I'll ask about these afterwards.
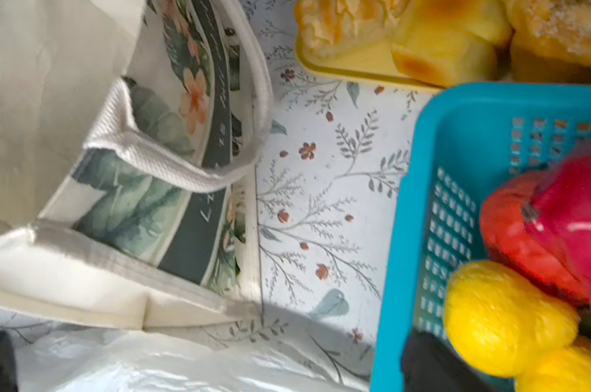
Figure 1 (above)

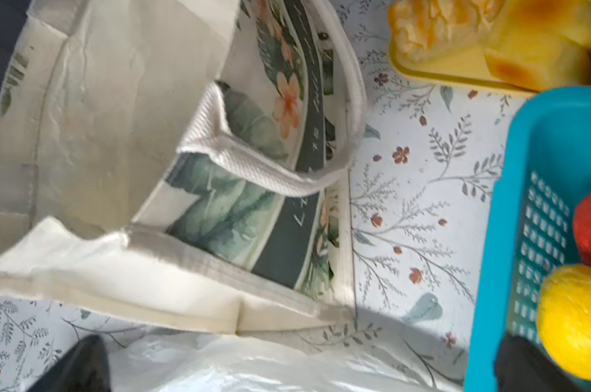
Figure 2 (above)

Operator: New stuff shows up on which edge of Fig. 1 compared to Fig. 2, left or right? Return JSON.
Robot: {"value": "right"}
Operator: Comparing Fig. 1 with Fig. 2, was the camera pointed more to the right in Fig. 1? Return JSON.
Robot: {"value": "yes"}
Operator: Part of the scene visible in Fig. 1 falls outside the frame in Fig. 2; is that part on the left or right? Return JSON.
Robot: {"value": "right"}
